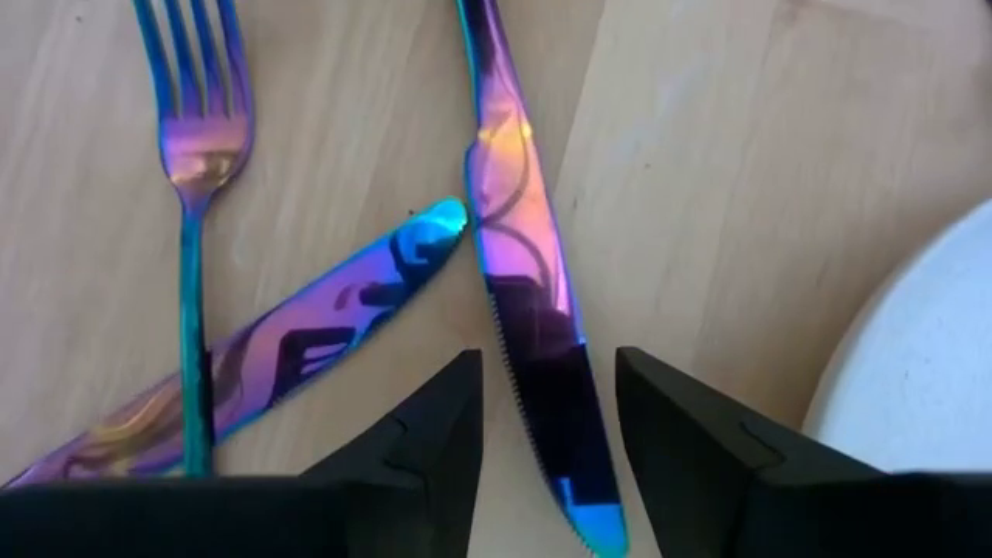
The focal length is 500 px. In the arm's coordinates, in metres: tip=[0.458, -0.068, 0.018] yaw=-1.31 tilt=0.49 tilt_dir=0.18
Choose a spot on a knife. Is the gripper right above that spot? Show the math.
Knife: at (527, 310)
Where the gripper would land: (541, 365)
Offset right in the image ≈ -0.004 m
Offset up in the image ≈ 0.013 m
Image right, in the arm's axes = (cos(yaw), sin(yaw)) = (cos(-1.31), sin(-1.31)) = (0.258, -0.966)
Image up, in the arm's axes = (-sin(yaw), cos(yaw)) = (0.966, 0.258)
Move = offset right × image right + offset up × image up = -0.004 × (0.258, -0.966) + 0.013 × (0.966, 0.258) = (0.012, 0.007) m
Target = tip + move = (0.458, -0.068) + (0.012, 0.007) = (0.470, -0.061) m
Distance to move = √(0.012² + 0.007²) = 0.014 m
Lined up (within 0.02 m)? 0.014 < 0.02, so yes
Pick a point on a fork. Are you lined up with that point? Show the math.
Fork: at (196, 171)
Where the gripper would land: (541, 365)
Offset right in the image ≈ -0.087 m
Offset up in the image ≈ 0.049 m
Image right, in the arm's axes = (cos(yaw), sin(yaw)) = (cos(-1.31), sin(-1.31)) = (0.258, -0.966)
Image up, in the arm's axes = (-sin(yaw), cos(yaw)) = (0.966, 0.258)
Move = offset right × image right + offset up × image up = -0.087 × (0.258, -0.966) + 0.049 × (0.966, 0.258) = (0.025, 0.097) m
Target = tip + move = (0.458, -0.068) + (0.025, 0.097) = (0.483, 0.029) m
Distance to move = √(0.025² + 0.097²) = 0.100 m
Lined up (within 0.02 m)? 0.100 ≥ 0.02, so no
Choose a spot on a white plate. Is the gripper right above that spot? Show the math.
White plate: at (915, 357)
Where the gripper would land: (541, 365)
Offset right in the image ≈ 0.096 m
Offset up in the image ≈ 0.001 m
Image right, in the arm's axes = (cos(yaw), sin(yaw)) = (cos(-1.31), sin(-1.31)) = (0.258, -0.966)
Image up, in the arm's axes = (-sin(yaw), cos(yaw)) = (0.966, 0.258)
Move = offset right × image right + offset up × image up = 0.096 × (0.258, -0.966) + 0.001 × (0.966, 0.258) = (0.026, -0.092) m
Target = tip + move = (0.458, -0.068) + (0.026, -0.092) = (0.484, -0.160) m
Distance to move = √(0.026² + (-0.092)²) = 0.096 m
Lined up (within 0.02 m)? 0.096 ≥ 0.02, so no
